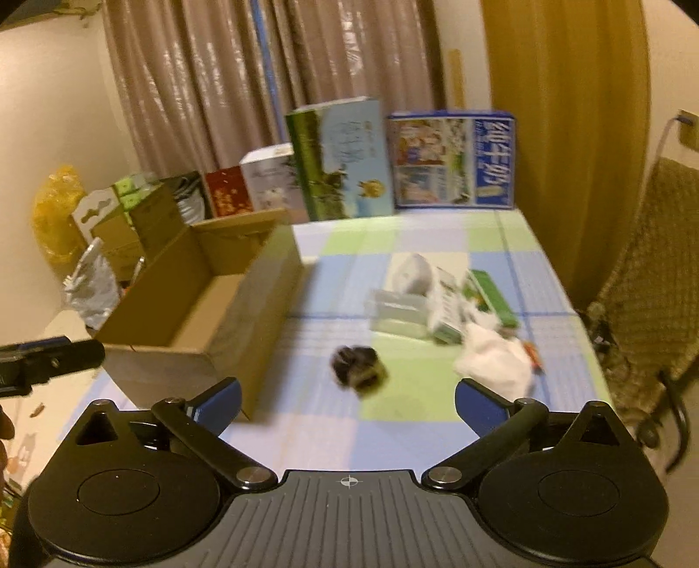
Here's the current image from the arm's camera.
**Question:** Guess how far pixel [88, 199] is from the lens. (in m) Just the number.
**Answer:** 1.175

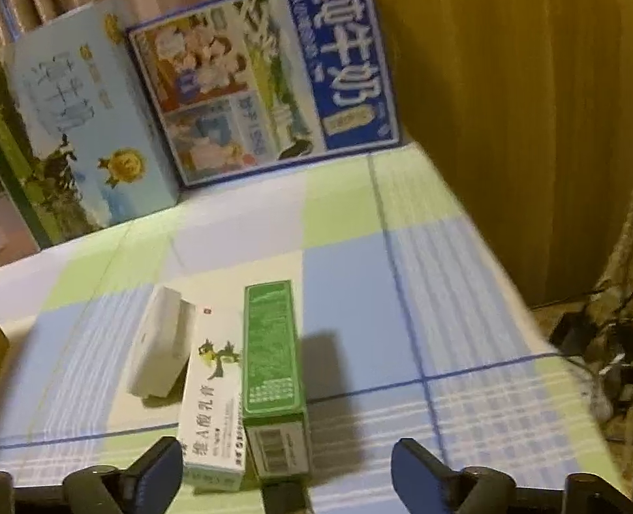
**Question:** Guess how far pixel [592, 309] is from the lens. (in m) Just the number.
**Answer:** 0.671

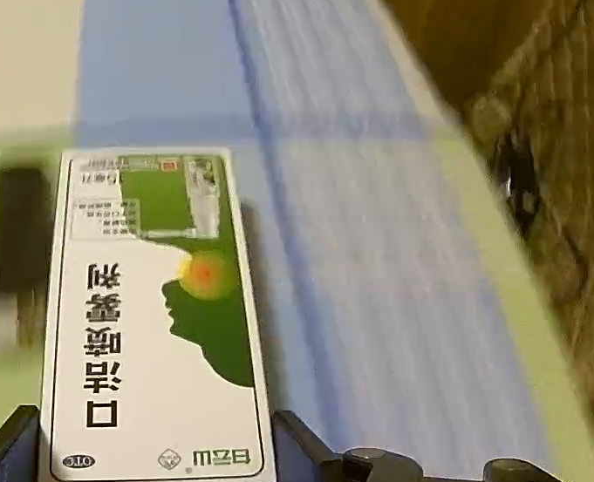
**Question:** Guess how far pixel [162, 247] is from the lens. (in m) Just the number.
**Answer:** 0.159

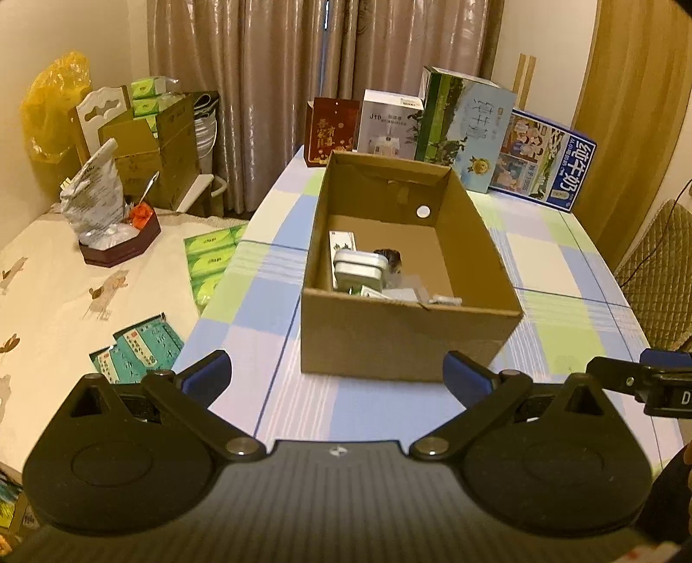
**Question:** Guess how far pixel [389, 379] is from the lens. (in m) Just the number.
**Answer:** 0.347

